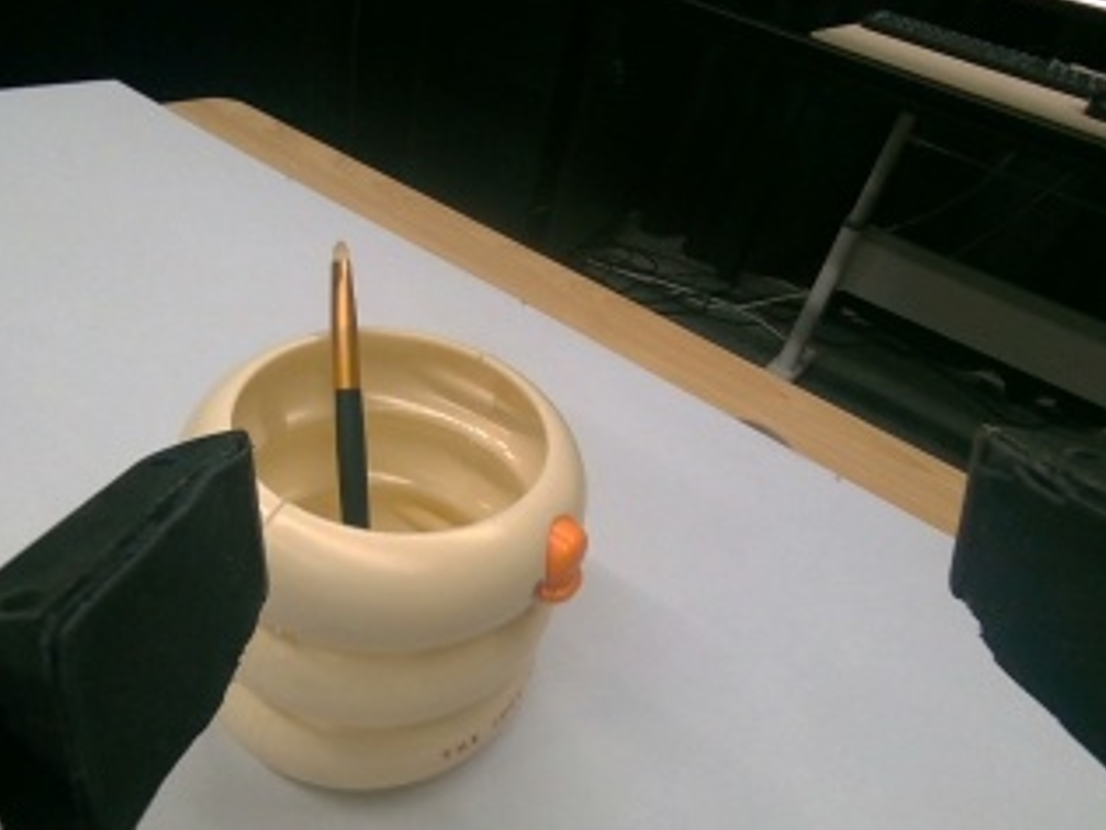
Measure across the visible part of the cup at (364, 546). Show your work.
True size ≈ 12.4 cm
Edges: (230, 727), (499, 365)
Size in pixels = √((499 - 230)² + (727 - 365)²) = 451 px
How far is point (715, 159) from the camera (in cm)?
202.1
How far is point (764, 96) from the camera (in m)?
1.886
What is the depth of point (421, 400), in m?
0.242
